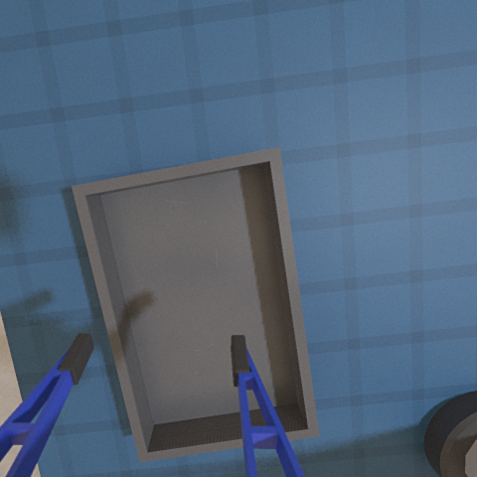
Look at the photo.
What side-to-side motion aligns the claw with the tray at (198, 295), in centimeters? Best guess: 1.4 cm to the right.
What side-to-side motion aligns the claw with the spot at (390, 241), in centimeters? Best guess: 15.7 cm to the right.
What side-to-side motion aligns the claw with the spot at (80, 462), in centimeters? Best guess: 8.7 cm to the left.
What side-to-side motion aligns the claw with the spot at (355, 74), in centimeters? Best guess: 12.1 cm to the right.
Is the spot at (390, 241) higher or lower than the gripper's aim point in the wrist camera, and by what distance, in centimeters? Jog 0.7 cm up.
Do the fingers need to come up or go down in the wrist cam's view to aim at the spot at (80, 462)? Shift down, then it points at the spot at (80, 462).
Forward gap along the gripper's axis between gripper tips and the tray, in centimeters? 7.7 cm in the pointing direction.
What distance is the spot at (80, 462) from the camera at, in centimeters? Roughly 24.8 cm.
